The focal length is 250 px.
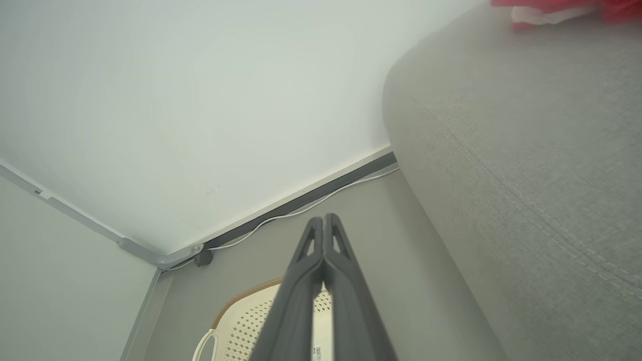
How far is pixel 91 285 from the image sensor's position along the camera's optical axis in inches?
28.01

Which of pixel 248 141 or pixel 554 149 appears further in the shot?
pixel 248 141

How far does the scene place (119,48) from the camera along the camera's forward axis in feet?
1.653

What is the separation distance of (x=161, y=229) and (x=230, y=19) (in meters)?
0.723

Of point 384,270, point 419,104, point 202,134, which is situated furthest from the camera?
point 202,134

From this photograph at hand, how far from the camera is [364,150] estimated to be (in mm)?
752

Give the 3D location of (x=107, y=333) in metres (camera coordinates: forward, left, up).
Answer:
(0.697, 0.624, -0.393)

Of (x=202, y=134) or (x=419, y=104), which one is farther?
(x=202, y=134)

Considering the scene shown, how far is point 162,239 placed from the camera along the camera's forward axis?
3.001 feet

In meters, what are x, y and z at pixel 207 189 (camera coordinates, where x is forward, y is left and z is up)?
(0.784, 0.356, 0.031)

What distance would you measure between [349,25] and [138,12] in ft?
1.398

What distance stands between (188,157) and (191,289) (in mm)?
475

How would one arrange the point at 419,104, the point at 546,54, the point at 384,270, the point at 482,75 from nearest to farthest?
the point at 546,54 < the point at 482,75 < the point at 419,104 < the point at 384,270

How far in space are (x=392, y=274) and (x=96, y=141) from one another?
0.819 metres

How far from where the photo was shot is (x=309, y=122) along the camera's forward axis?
669 millimetres

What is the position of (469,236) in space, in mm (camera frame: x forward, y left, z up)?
(252, -153, -38)

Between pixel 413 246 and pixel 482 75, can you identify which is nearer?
pixel 482 75

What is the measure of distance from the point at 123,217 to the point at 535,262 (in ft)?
3.417

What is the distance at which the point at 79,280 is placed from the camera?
69.0 cm

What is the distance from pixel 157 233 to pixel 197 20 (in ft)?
2.352

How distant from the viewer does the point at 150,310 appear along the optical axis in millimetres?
846

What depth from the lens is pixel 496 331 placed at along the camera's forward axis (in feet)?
0.940

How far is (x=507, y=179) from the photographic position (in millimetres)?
198
